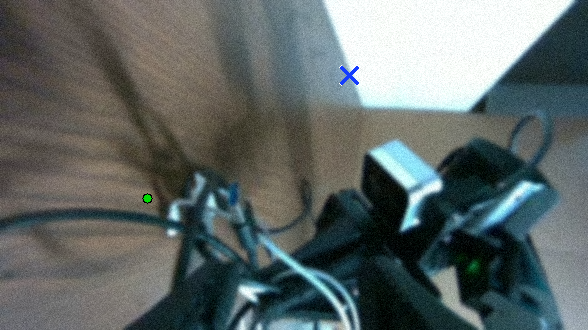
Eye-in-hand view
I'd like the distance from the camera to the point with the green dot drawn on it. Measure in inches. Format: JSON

{"result_in": 7.1}

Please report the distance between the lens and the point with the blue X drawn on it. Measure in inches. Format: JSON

{"result_in": 32.3}

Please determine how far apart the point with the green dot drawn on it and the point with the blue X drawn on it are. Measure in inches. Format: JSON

{"result_in": 28.9}

